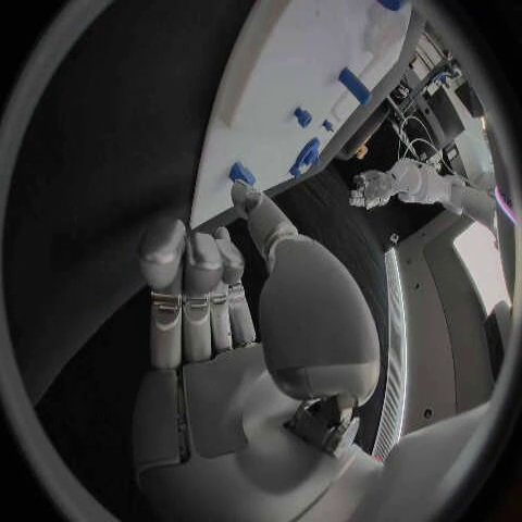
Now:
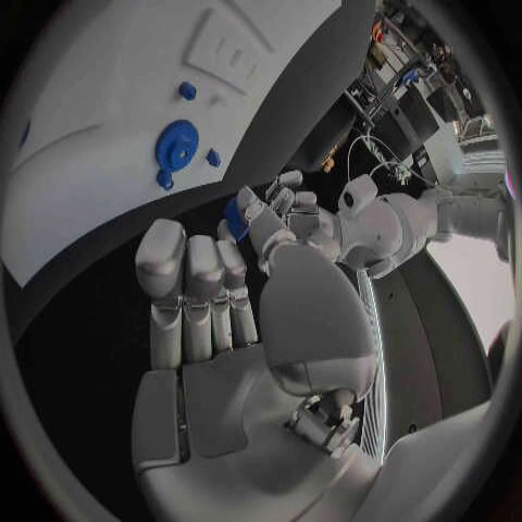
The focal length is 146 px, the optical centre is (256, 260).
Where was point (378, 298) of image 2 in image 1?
[405, 287]
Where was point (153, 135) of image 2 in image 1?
[304, 144]
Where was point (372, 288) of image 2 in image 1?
[400, 277]
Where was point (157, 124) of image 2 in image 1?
[308, 138]
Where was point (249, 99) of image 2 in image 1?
[339, 124]
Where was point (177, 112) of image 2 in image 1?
[316, 133]
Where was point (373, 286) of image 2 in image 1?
[401, 275]
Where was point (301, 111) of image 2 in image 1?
[356, 121]
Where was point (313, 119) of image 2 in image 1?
[361, 122]
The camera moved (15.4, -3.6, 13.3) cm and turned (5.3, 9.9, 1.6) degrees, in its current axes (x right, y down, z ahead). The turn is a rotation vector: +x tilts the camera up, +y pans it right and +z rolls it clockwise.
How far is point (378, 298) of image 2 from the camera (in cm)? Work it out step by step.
Same point in image 1: (405, 287)
Lens distortion: too large to triangulate
Depth ≈ 165.3 cm
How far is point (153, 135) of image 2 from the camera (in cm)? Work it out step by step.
Same point in image 1: (304, 144)
Lens distortion: too large to triangulate
Depth ≈ 11.5 cm
